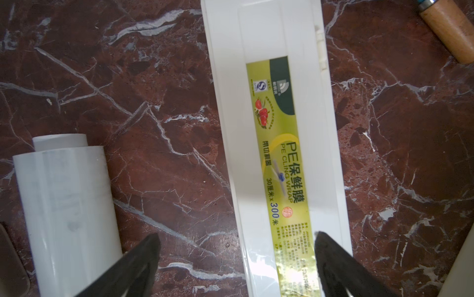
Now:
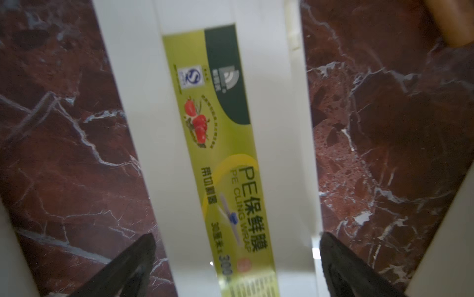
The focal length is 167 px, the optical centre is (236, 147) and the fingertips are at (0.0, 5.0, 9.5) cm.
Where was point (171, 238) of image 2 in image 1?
[241, 186]
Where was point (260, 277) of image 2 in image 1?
[298, 222]
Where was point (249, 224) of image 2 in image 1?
[292, 182]
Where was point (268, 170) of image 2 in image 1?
[307, 146]
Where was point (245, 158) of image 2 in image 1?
[290, 136]
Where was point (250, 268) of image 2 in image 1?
[291, 215]
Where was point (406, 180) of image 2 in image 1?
[429, 181]
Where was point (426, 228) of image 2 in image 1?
[456, 231]
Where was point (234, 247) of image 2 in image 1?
[281, 198]
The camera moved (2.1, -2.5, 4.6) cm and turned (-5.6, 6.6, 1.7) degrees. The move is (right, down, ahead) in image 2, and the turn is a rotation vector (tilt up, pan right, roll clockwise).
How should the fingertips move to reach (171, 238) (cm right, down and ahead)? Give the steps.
Same point in image 1: (241, 186)
Lens distortion: small
Without the rotation = (241, 186) rotated by (5.6, -6.6, -1.7) degrees = (223, 169)
Shift in y = 169 - 238 = -69 px
Pixels from centre = 169 - 147 = 22 px
Depth = (focal length · move down - pixels from centre · move ahead) / shift = (167 · (-2.5) - 22 · 4.6) / (-69) = (-417.5 - 101.2) / (-69) = -518.7 / (-69) = 7.5 cm
Right of the camera ≈ -2.9 cm
Down from the camera ≈ 3.8 cm
Offset = (right, down, depth) - fingertips = (-2.9, 3.8, 7.5) - (0.0, 5.0, 9.5) = (-2.9, -1.2, -2.0) cm
Between the fingers? no
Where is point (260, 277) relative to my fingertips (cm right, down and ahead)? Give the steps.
Same point in image 1: (298, 222)
Lens distortion: small
Without the rotation = (298, 222) rotated by (5.6, -6.6, -1.7) degrees = (277, 200)
Shift in y = 200 - 277 = -77 px
Pixels from centre = 200 - 147 = 53 px
Depth = (focal length · move down - pixels from centre · move ahead) / shift = (167 · (-2.5) - 53 · 4.6) / (-77) = (-417.5 - 243.8) / (-77) = -661.3 / (-77) = 8.6 cm
Right of the camera ≈ 1.3 cm
Down from the camera ≈ 6.3 cm
Offset = (right, down, depth) - fingertips = (1.3, 6.3, 8.6) - (0.0, 5.0, 9.5) = (1.3, 1.3, -0.9) cm
Between the fingers? yes
